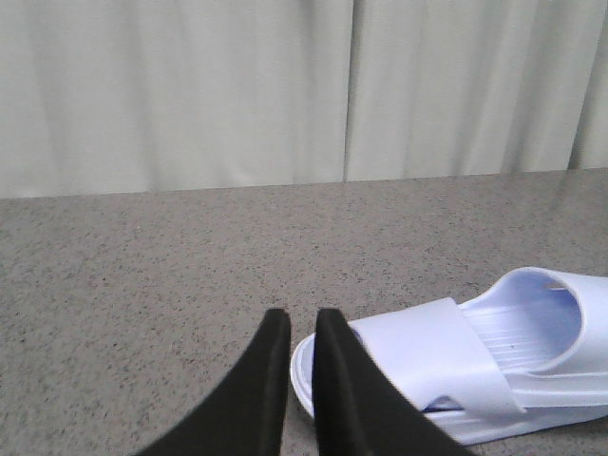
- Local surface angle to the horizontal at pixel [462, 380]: 39 deg
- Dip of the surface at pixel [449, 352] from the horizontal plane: 19 deg
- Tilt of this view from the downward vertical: 59 deg
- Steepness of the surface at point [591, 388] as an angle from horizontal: 67 deg
